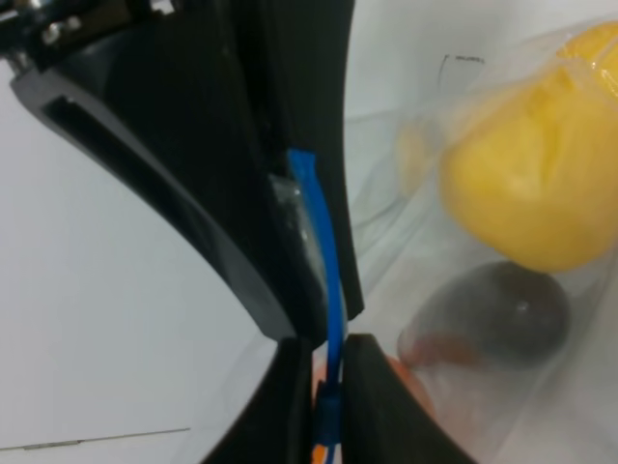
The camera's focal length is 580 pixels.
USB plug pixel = Not in the image.
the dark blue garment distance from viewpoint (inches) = No dark blue garment in this image.
